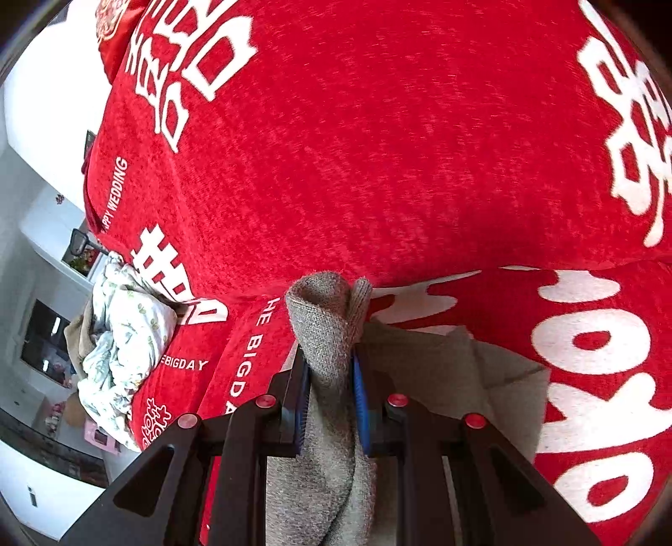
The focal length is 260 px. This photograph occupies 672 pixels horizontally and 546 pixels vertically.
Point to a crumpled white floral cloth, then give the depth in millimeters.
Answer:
(122, 336), 595 millimeters

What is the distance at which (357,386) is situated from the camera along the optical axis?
9.2cm

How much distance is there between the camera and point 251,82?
16.1 cm

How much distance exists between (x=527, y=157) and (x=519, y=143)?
0.011m

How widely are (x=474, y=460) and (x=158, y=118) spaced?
0.428m

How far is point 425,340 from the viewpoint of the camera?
230 mm

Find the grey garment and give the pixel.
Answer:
(324, 310)

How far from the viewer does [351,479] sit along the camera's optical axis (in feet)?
0.293

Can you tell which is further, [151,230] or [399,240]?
[151,230]

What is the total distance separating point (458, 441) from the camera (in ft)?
0.204

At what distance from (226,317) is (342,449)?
53.5 centimetres

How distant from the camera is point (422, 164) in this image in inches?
6.20

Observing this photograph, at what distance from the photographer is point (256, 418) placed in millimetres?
69

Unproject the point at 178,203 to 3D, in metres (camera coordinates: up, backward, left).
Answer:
(0.133, -0.349, 0.242)

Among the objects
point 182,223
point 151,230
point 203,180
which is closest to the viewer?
point 203,180

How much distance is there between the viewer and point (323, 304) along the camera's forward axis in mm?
118

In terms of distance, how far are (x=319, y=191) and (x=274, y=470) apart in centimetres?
20.2

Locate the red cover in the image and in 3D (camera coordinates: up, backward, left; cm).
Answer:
[514, 348], at (-5.5, -18.1, -16.3)

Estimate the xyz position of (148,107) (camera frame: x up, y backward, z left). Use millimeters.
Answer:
(250, -227, 253)

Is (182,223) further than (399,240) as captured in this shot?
Yes
